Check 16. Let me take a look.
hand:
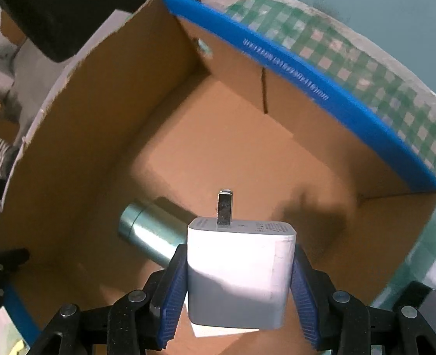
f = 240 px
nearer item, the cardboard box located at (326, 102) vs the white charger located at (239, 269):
the white charger
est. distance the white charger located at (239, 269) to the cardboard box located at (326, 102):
0.101m
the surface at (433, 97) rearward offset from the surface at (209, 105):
0.204m
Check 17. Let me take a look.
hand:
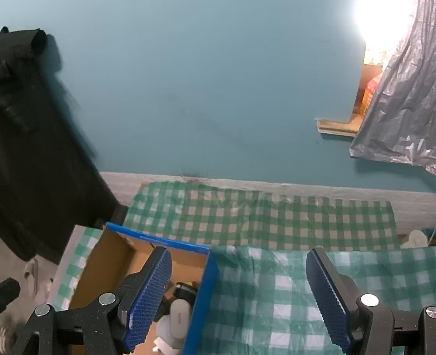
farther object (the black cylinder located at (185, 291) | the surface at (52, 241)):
the surface at (52, 241)
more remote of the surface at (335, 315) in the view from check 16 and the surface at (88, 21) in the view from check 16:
the surface at (88, 21) in the view from check 16
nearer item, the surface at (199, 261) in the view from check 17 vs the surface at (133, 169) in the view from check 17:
the surface at (199, 261) in the view from check 17
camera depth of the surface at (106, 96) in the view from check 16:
0.180m
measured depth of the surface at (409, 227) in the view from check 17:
0.977m
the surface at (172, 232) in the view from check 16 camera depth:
0.186m
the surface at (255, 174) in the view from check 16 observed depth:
0.219m
